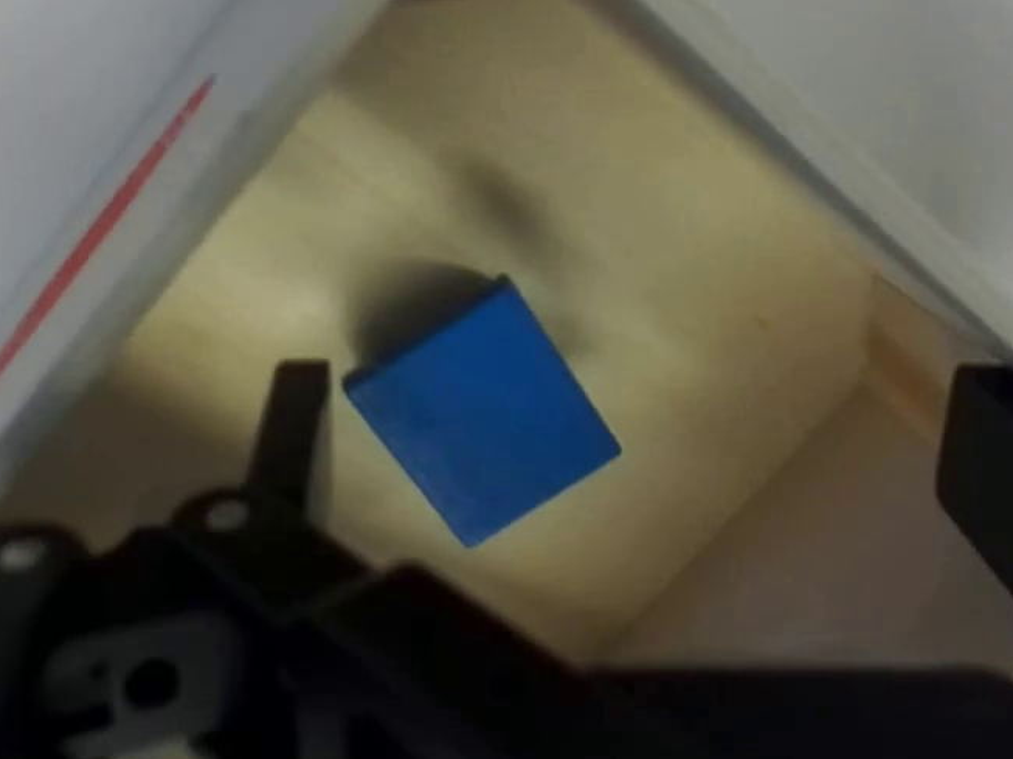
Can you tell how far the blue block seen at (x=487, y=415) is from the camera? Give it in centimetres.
17.8 centimetres.

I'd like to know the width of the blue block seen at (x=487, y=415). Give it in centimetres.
3.0 centimetres.

